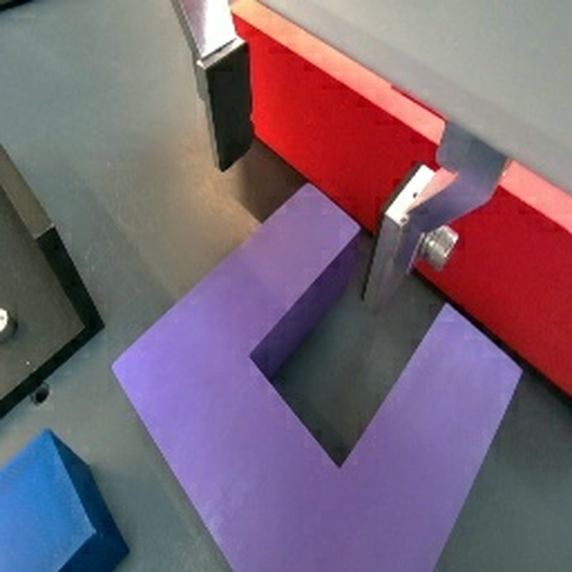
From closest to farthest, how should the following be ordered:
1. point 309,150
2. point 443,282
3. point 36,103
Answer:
point 443,282
point 309,150
point 36,103

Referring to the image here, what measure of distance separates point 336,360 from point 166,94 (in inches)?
7.22

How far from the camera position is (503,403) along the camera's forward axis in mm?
113

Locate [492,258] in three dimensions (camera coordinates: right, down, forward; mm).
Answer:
(86, -8, 140)

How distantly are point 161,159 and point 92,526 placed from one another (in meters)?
0.157

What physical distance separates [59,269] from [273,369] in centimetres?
8.5

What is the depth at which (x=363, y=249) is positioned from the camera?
0.181m

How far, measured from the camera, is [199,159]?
0.209m

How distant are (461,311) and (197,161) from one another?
6.15 inches

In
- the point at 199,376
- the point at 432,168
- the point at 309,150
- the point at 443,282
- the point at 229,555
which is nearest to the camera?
the point at 229,555

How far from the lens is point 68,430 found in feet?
0.439

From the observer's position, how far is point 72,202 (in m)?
0.190

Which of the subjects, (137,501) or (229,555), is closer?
(229,555)

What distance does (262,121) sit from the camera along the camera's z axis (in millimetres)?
206

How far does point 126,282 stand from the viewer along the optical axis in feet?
0.546

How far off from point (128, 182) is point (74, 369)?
3.49 inches

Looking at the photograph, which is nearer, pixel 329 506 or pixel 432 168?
pixel 329 506

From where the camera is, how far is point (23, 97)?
0.765 feet

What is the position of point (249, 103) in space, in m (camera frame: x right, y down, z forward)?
(-0.015, -0.067, 0.172)

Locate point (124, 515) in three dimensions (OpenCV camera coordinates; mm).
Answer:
(-55, 60, 121)

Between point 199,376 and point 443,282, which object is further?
point 443,282

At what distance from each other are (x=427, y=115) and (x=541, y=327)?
79 millimetres

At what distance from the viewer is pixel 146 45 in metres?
0.269
